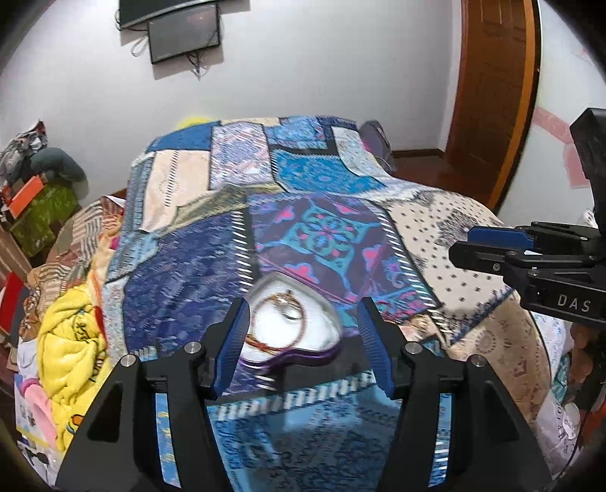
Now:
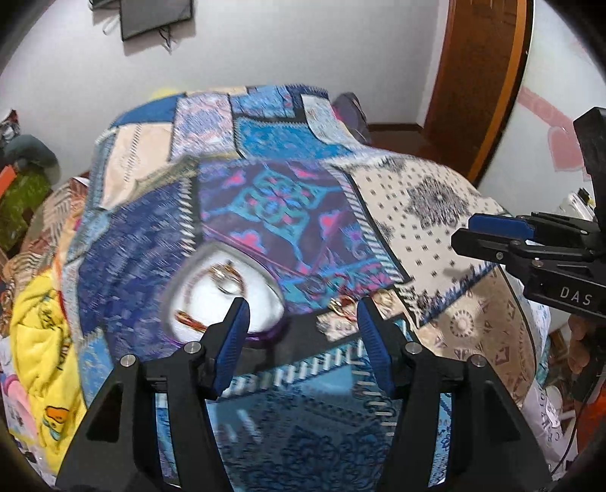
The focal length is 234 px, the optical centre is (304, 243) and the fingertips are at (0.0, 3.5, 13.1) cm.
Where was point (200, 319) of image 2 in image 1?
[265, 341]
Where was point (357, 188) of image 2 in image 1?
[393, 222]
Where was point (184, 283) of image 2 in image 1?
[248, 309]
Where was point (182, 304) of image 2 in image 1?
[248, 328]
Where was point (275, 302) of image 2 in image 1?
[331, 326]
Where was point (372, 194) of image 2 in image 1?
[407, 228]
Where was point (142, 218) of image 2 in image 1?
[195, 245]
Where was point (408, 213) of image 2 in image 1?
[438, 245]
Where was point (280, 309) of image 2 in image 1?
[336, 332]
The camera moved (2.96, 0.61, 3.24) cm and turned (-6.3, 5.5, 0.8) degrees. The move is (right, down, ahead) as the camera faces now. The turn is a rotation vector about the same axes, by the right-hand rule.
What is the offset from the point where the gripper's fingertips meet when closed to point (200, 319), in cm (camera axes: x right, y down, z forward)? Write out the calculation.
In image 1: (265, 341)
Lens distortion: too large to triangulate
Depth by eye ~ 16.3 cm
Right of the camera ~ -8.1 cm
Down from the camera ~ 6.0 cm
From the fingertips = (right, down, depth) - fingertips = (-8.1, 6.0, 16.3) - (0.0, 3.5, 13.1) = (-8.1, 2.5, 3.2) cm
Would the fingertips close on that exact spot? no
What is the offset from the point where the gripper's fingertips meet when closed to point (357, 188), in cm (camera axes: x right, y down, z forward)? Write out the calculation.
In image 1: (393, 222)
Lens distortion: too large to triangulate
Depth by eye ~ 30.2 cm
Right of the camera ~ 7.2 cm
Down from the camera ~ -7.5 cm
From the fingertips = (right, down, depth) - fingertips = (7.2, -7.5, 30.2) - (0.0, 3.5, 13.1) = (7.2, -11.0, 17.1) cm
Would the fingertips close on that exact spot? no
